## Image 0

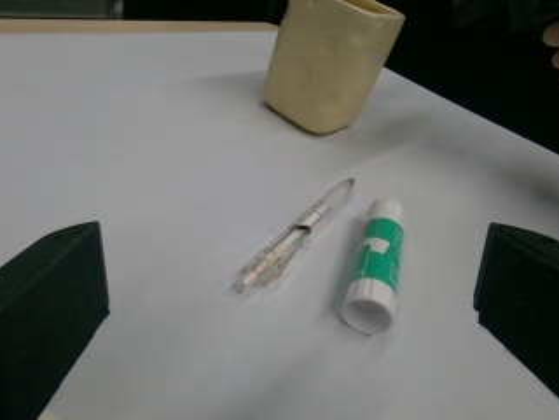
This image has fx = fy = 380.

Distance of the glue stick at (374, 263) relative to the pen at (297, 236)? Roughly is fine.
Approximately 0.05m.
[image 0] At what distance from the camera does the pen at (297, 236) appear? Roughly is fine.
Approximately 0.23m.
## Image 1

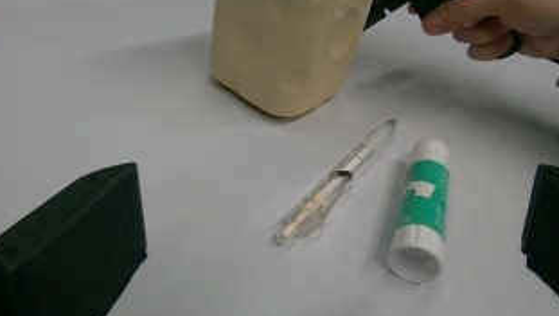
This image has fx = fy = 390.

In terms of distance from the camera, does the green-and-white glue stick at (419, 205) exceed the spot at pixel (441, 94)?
No.
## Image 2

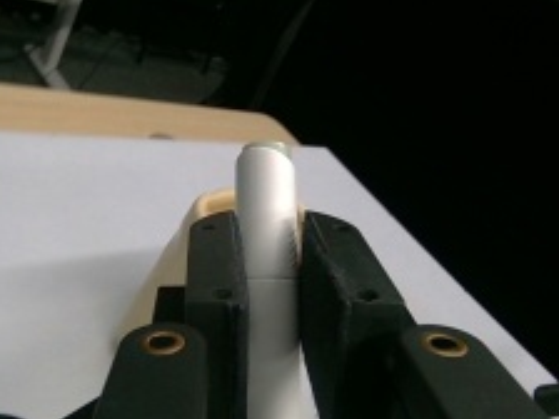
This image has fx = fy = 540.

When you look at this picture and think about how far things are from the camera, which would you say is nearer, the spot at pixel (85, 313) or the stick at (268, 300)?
The stick at (268, 300).
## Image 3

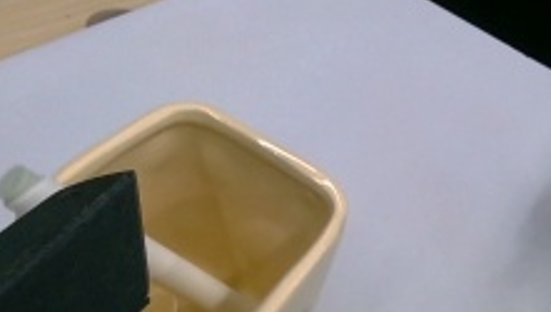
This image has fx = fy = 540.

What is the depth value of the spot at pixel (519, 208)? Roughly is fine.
Approximately 0.35m.
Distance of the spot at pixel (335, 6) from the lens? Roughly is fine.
Approximately 0.49m.
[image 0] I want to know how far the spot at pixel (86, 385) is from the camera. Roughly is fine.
Approximately 0.14m.
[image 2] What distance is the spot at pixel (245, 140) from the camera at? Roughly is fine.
Approximately 0.67m.
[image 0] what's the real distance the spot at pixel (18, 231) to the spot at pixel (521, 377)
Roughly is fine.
Approximately 0.28m.
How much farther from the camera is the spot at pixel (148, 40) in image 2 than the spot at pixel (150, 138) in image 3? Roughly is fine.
2.25m.
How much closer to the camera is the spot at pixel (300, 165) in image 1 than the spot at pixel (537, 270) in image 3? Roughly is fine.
0.08m.
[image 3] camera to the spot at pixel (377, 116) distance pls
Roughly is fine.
Approximately 0.39m.
